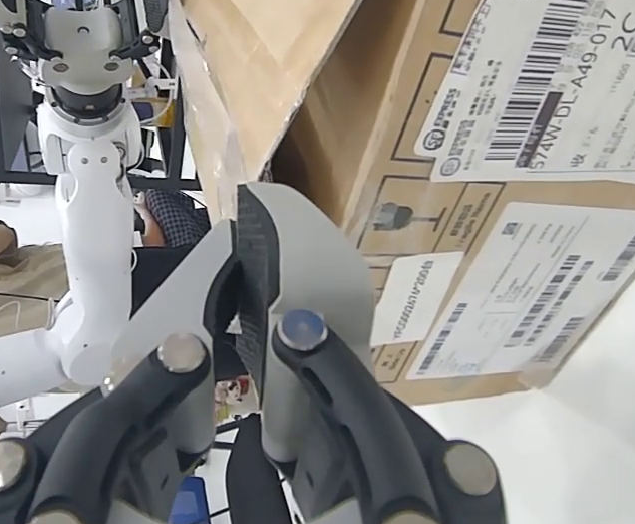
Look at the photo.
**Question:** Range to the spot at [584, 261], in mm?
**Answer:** Approximately 218 mm.

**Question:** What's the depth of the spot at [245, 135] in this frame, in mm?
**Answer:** Around 167 mm.

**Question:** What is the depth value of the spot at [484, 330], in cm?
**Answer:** The depth is 23.3 cm.

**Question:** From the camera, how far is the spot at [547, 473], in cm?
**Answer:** The spot at [547, 473] sits about 29.7 cm away.

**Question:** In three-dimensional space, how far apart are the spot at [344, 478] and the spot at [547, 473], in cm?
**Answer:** Approximately 26.8 cm.

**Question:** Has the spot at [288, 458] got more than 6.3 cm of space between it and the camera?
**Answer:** yes

